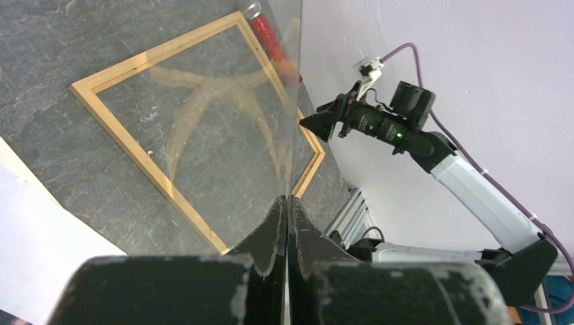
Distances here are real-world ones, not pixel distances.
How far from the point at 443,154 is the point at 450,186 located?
0.188 ft

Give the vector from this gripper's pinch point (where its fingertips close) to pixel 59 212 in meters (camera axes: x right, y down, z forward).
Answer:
(-0.266, 0.038, 0.185)

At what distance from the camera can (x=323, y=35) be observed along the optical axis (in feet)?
2.588

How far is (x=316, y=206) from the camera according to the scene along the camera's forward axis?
0.756 metres

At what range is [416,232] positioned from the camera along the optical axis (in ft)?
2.979

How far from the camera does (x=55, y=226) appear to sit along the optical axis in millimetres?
330

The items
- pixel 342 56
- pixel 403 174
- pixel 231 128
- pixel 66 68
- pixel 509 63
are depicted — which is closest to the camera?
pixel 66 68

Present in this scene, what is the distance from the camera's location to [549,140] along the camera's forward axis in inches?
25.42

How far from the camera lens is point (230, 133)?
57.9 cm

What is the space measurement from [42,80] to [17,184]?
139 millimetres

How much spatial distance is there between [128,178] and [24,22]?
0.226 metres

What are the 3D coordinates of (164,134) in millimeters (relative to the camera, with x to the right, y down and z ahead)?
(-207, -48, 476)

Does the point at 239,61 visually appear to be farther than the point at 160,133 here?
Yes

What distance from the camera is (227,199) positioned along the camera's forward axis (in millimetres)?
544

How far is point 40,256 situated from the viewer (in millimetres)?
316

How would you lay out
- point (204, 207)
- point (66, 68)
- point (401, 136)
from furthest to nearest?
point (401, 136)
point (204, 207)
point (66, 68)

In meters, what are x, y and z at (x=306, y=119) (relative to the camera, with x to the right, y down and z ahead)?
(0.030, -0.092, 0.608)

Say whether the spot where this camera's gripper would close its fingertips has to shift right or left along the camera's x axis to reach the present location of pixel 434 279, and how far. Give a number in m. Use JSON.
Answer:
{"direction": "right", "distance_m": 0.018}

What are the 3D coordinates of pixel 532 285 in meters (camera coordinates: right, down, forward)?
(0.366, 0.185, 0.442)

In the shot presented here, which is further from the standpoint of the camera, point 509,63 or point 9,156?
point 509,63

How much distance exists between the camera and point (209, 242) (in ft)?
1.629

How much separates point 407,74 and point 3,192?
767 millimetres

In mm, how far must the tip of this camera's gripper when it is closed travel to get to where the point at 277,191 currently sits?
490

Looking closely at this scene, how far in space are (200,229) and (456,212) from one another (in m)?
0.697

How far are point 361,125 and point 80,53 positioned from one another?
1.538 ft

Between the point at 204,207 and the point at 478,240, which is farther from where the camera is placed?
the point at 478,240

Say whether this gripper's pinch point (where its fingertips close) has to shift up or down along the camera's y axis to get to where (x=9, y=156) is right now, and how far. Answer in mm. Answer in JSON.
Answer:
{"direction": "up", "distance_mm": 26}
